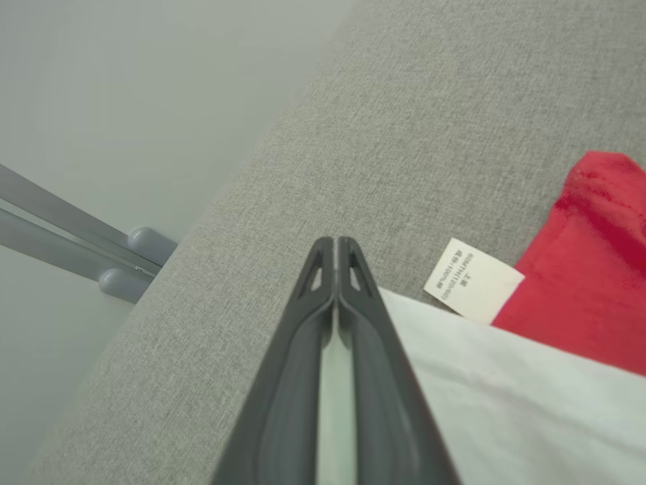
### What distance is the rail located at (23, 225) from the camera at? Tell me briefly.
Measured from the camera, the rail located at (23, 225) is 15.4 inches away.

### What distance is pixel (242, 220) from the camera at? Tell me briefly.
Measured from the camera, pixel (242, 220) is 9.0 inches away.

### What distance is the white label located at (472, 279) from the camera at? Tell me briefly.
Measured from the camera, the white label located at (472, 279) is 5.4 inches away.

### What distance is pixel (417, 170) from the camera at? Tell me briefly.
Measured from the camera, pixel (417, 170) is 7.1 inches away.

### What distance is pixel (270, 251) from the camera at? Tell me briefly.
Measured from the camera, pixel (270, 251) is 7.8 inches away.

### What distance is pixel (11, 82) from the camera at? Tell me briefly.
Measured from the camera, pixel (11, 82) is 13.4 inches away.

